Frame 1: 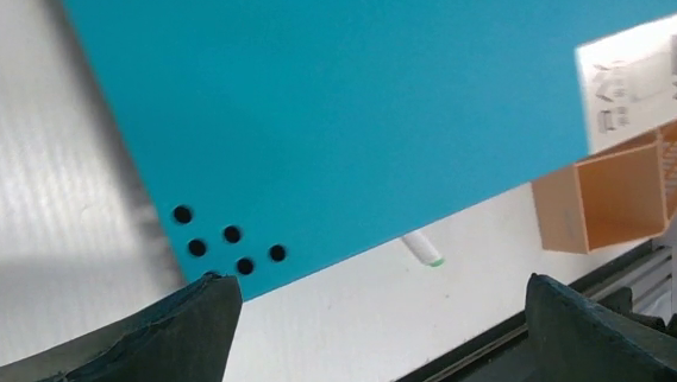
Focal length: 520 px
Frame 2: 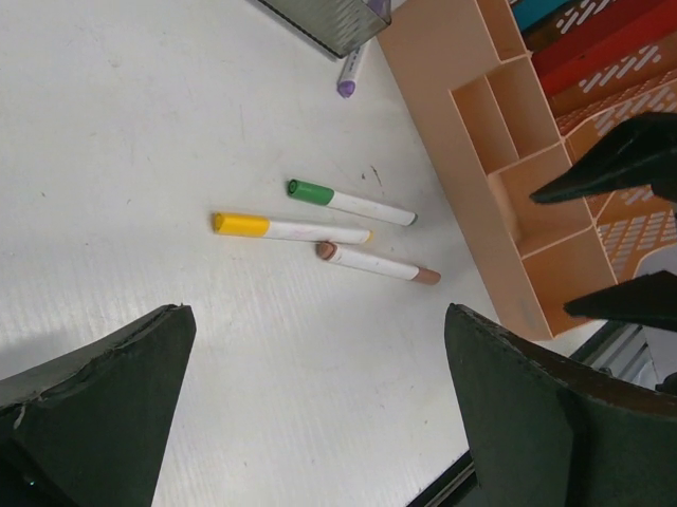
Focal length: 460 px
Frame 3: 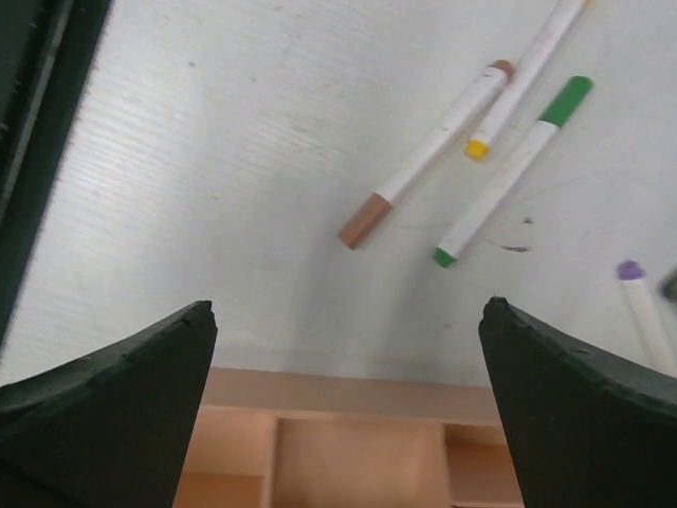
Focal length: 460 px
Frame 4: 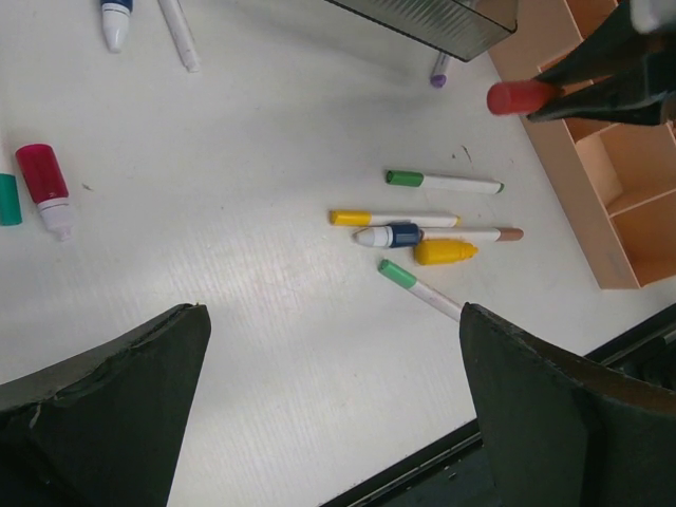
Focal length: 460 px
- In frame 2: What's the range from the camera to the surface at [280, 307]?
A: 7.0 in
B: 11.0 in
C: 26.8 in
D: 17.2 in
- B: 11.0 in
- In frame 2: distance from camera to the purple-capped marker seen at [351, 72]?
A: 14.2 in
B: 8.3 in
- A: 14.2 in
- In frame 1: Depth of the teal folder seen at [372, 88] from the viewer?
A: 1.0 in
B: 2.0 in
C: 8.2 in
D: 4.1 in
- C: 8.2 in
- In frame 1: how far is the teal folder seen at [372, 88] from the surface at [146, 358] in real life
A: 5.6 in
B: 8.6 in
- A: 5.6 in
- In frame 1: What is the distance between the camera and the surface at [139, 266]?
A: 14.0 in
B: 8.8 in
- B: 8.8 in
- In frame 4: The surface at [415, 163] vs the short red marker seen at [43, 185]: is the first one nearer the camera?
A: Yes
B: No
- B: No
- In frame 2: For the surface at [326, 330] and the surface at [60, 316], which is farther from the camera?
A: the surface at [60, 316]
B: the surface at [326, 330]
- B: the surface at [326, 330]
